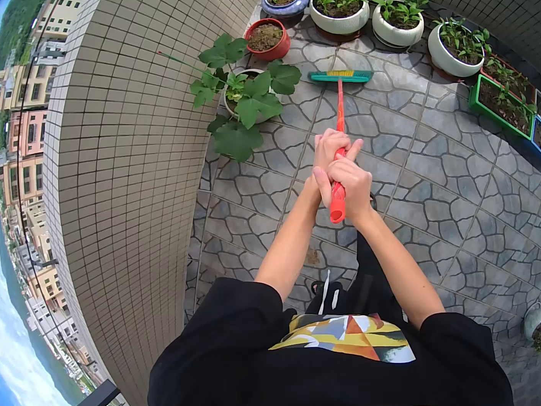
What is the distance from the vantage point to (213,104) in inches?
56.09

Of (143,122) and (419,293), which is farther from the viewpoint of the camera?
(143,122)

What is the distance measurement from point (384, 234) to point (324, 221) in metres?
1.046

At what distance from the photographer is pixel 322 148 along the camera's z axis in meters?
0.483

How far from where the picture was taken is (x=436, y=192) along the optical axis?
114.4 centimetres

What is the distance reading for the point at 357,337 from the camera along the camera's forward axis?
27.1 centimetres

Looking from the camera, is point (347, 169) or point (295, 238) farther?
point (295, 238)

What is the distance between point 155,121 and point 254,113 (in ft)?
1.692

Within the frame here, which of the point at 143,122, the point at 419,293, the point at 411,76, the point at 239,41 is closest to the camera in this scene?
the point at 419,293

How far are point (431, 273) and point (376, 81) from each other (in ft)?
4.124

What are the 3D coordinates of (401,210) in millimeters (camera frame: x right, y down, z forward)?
(768, 35, 1232)

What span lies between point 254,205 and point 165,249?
2.258 ft

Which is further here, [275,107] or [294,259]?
[275,107]

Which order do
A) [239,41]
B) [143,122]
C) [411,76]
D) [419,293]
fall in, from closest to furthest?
1. [419,293]
2. [239,41]
3. [143,122]
4. [411,76]

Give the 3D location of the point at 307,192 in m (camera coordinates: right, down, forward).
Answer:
(0.076, -0.022, 0.476)

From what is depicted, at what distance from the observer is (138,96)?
0.853 meters

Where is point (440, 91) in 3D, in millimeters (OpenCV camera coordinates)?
(989, -695, 1013)

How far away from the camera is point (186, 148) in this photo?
1350 millimetres

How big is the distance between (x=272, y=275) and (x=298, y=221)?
115 mm

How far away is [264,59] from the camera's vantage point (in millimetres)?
1280

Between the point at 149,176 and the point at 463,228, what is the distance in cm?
188.5

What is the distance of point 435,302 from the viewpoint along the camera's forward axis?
0.315m

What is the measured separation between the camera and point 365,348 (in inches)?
9.54
